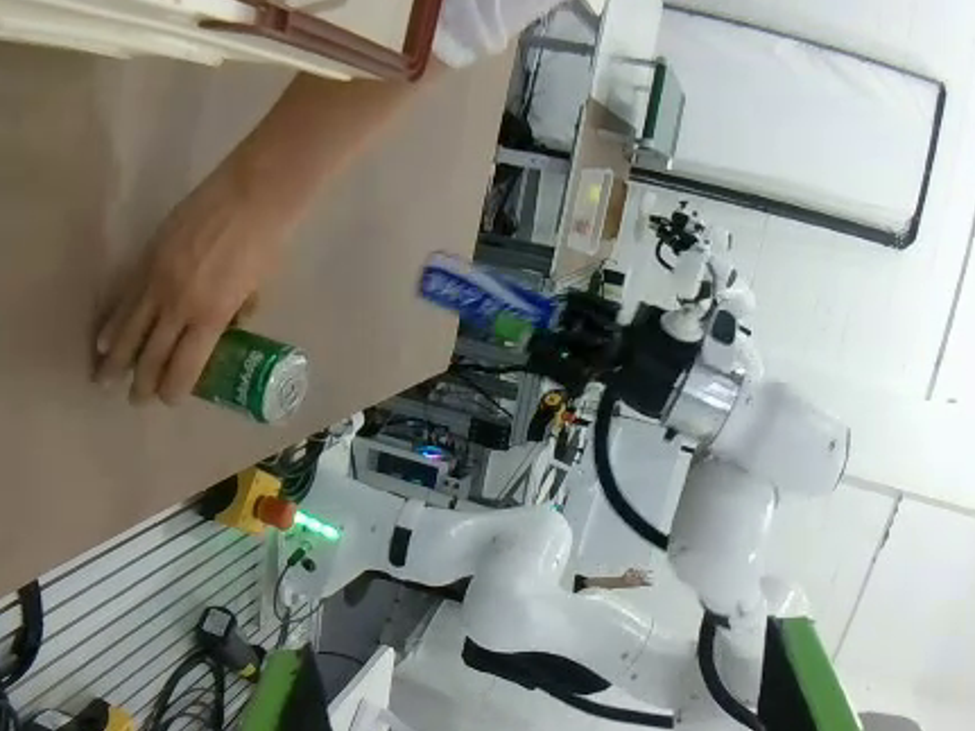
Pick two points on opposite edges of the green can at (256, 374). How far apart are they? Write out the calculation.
True size ~ 5.3 cm
Endpoints: (242, 412), (270, 340)
Size in pixels = sqrt((270 - 242)**2 + (412 - 340)**2) = 77 px
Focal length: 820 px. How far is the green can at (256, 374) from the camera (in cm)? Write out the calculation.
Depth = focal length * true size / size in pixels = 820 * 5.3 / 77 = 56.4 cm
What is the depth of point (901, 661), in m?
4.58
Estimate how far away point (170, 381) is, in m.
0.52
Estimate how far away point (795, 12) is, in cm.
388.9
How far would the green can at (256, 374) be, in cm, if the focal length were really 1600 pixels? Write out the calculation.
Depth = focal length * true size / size in pixels = 1600 * 5.3 / 77 = 110.1 cm
